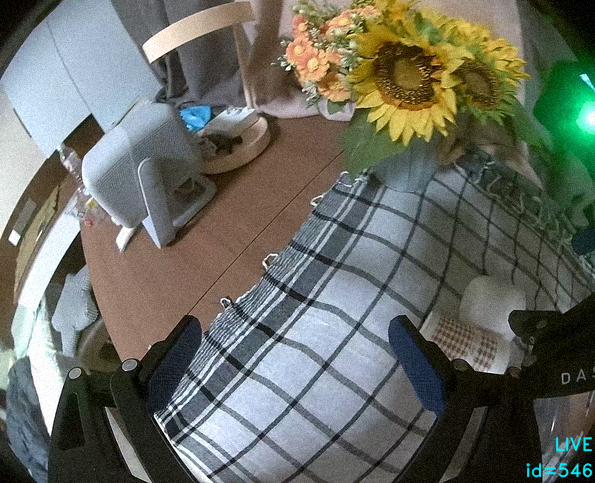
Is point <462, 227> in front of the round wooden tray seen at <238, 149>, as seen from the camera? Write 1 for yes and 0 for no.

1

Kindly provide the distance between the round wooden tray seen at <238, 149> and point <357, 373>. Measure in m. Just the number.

0.383

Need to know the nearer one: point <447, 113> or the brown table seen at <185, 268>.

point <447, 113>

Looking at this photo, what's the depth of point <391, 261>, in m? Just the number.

0.255

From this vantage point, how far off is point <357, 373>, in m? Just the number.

0.203

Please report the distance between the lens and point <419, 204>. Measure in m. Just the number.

0.287

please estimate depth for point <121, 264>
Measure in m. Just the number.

0.332

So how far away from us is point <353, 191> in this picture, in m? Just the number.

0.316

